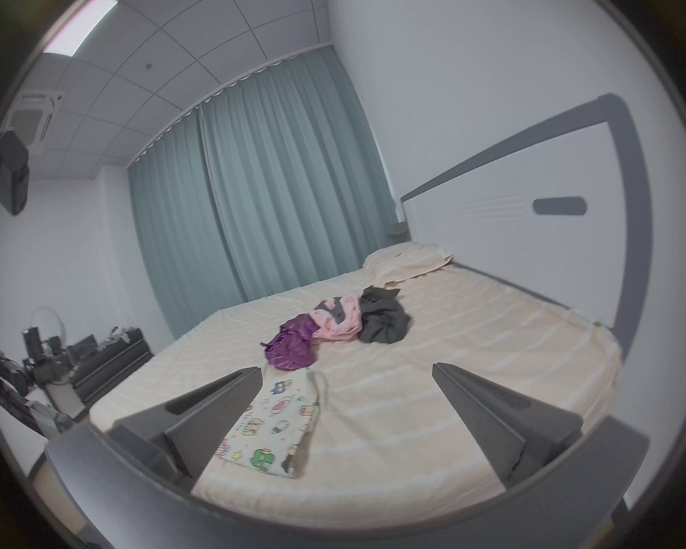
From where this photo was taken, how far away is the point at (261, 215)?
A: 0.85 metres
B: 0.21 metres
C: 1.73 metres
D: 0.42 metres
C
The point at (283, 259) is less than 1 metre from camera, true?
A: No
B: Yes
A
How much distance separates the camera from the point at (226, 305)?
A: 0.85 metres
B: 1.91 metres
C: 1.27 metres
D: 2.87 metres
B
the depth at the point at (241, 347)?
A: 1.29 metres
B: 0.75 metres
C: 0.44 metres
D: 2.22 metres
B
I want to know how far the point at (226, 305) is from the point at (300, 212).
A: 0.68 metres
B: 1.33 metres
B
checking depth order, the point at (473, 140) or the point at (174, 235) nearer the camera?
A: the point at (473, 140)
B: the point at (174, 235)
A
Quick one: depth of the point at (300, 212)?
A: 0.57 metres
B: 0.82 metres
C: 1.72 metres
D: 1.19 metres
C
